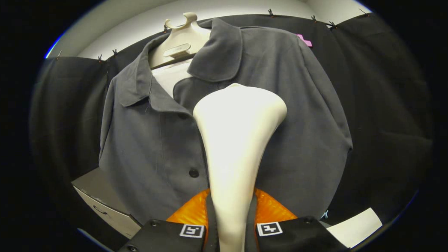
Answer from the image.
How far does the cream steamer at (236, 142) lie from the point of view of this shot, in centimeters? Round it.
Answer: approx. 11 centimeters
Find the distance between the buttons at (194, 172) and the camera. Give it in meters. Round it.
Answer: approx. 0.20 meters
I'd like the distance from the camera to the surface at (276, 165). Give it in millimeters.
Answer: approx. 174 millimeters
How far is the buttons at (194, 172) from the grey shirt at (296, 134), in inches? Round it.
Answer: approx. 6 inches
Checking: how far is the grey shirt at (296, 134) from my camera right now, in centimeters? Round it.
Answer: approx. 17 centimeters
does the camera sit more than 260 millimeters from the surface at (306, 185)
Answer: no
